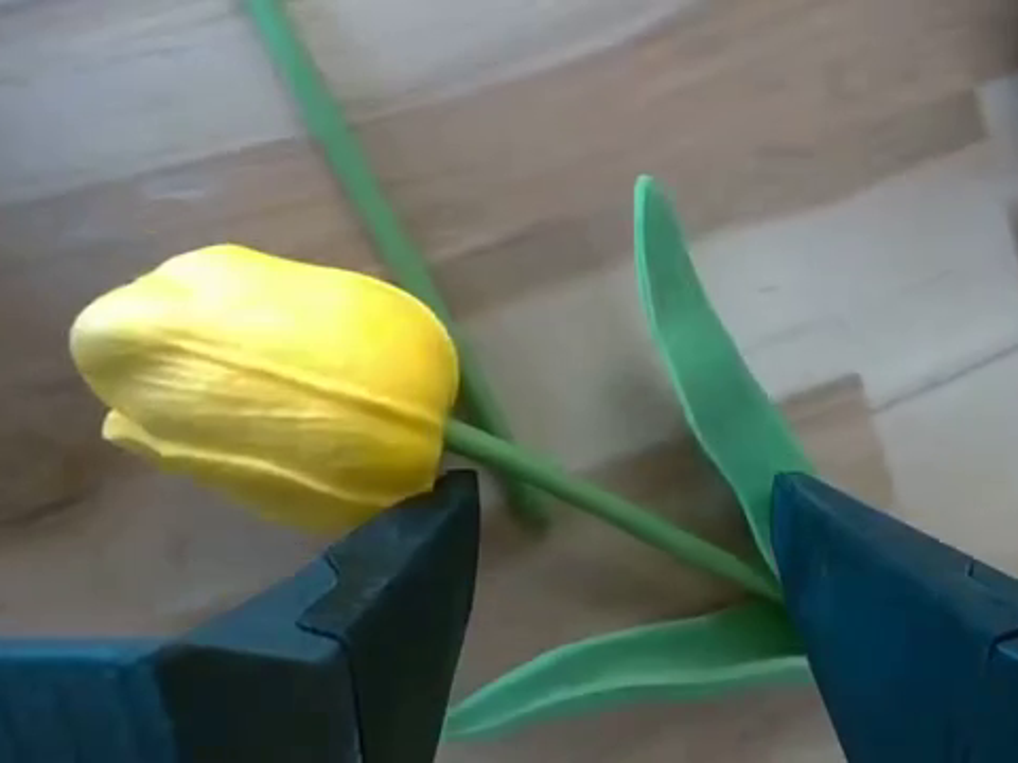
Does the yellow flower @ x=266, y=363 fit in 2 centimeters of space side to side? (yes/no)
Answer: No
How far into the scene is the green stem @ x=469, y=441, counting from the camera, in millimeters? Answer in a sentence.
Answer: The green stem @ x=469, y=441 sits 104 millimeters from the camera.
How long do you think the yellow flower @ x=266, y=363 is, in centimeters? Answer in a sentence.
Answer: The longest measurement of the yellow flower @ x=266, y=363 is around 4.8 centimeters.
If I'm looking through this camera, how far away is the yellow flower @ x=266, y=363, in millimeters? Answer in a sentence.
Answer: The yellow flower @ x=266, y=363 is at a depth of 85 millimeters.
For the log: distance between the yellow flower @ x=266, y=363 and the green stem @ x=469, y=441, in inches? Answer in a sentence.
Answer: As the crow flies, the yellow flower @ x=266, y=363 to the green stem @ x=469, y=441 is 1.2 inches.
